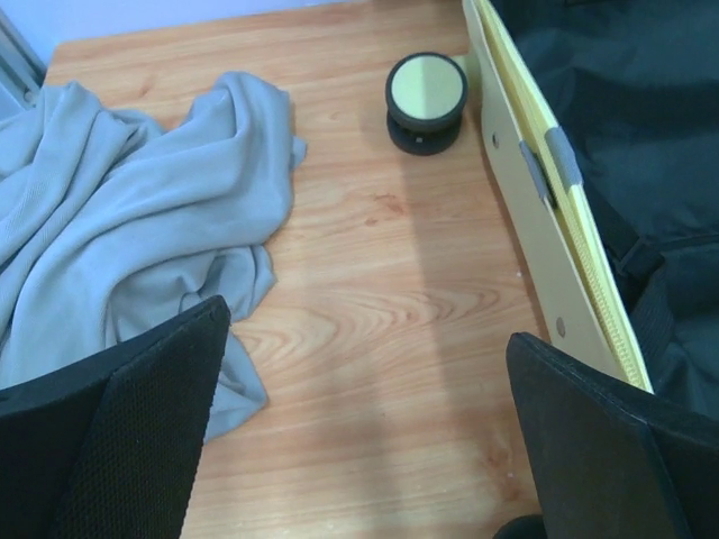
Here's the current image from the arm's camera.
the spot at pixel x=429, y=453 depth value = 0.256m
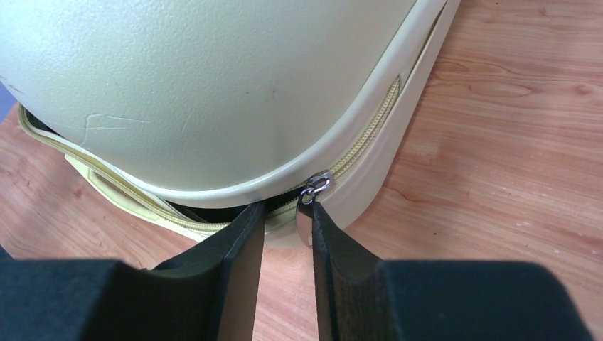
the spot at pixel x=282, y=258 depth value = 0.267m
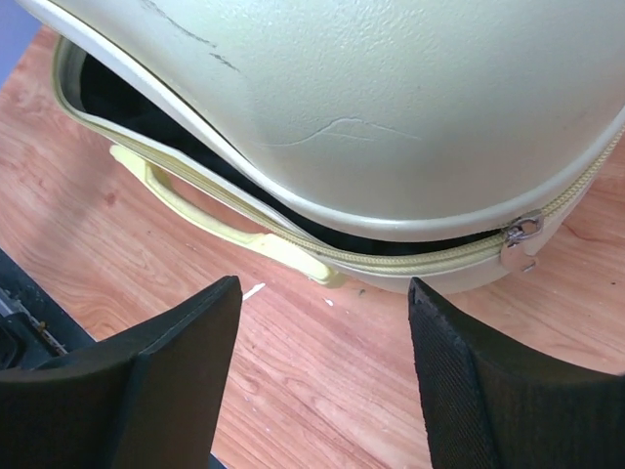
the spot at pixel x=98, y=183 depth value = 0.462m
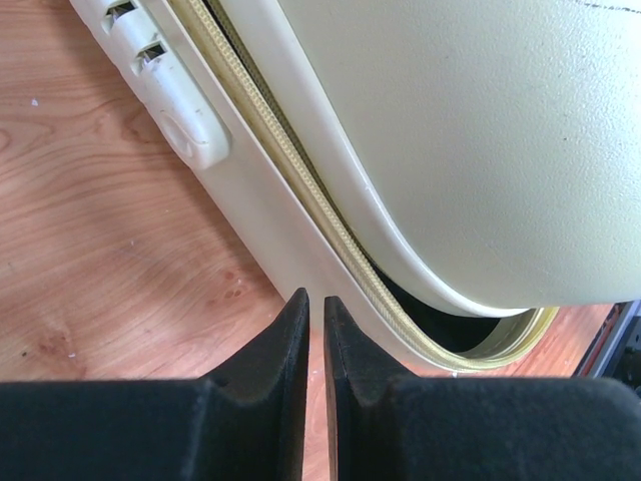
the spot at pixel x=181, y=304 depth value = 0.230m
